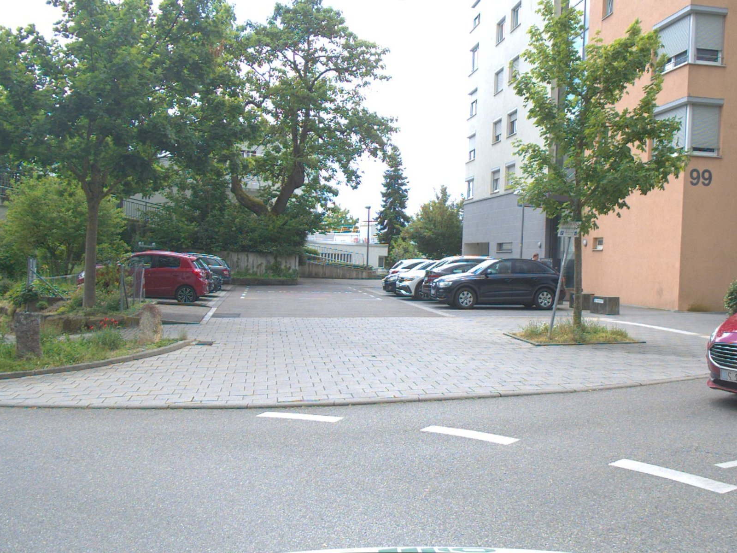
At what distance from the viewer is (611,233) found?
91.2 feet

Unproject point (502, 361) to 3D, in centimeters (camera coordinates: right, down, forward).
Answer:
(211, 127, 1160)

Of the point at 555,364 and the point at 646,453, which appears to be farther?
the point at 555,364

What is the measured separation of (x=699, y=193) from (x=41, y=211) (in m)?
22.8

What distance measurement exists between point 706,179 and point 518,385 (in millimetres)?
16652

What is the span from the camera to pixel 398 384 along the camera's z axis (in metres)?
9.74

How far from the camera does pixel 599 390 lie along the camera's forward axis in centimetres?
921

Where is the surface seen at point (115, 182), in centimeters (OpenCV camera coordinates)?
(-672, -238, 2006)

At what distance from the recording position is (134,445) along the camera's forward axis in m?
7.03

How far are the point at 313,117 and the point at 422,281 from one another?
1562 cm

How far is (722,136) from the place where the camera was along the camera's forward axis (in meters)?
23.2

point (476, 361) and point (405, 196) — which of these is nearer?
point (476, 361)

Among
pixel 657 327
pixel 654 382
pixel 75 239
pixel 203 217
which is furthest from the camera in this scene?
pixel 203 217

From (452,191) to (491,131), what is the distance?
33.1 feet

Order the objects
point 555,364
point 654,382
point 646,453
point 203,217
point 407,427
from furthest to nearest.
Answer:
1. point 203,217
2. point 555,364
3. point 654,382
4. point 407,427
5. point 646,453

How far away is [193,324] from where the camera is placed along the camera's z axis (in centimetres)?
1749

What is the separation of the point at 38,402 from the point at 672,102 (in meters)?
21.2

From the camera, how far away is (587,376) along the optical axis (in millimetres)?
9930

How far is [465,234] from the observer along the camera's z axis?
48.6 metres

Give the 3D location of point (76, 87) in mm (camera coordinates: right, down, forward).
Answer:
(-5588, -3453, 14485)

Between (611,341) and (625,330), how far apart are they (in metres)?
2.32

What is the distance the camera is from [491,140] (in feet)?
142

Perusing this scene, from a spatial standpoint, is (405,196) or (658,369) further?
(405,196)
